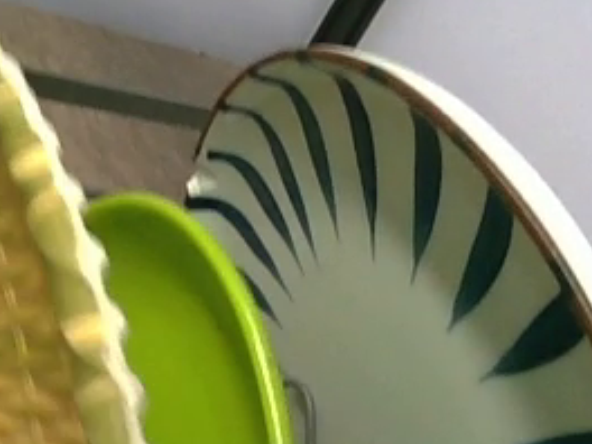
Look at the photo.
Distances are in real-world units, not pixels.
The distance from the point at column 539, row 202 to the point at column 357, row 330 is 7.5 centimetres.
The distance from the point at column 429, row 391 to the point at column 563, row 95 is 52.5 centimetres.
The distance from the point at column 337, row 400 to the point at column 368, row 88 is 8.2 centimetres.
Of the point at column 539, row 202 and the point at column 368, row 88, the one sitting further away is the point at column 368, row 88.
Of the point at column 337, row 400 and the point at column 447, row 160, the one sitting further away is the point at column 337, row 400.
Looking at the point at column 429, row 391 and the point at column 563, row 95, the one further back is the point at column 563, row 95.
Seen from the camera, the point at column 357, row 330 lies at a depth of 21.9 centimetres.
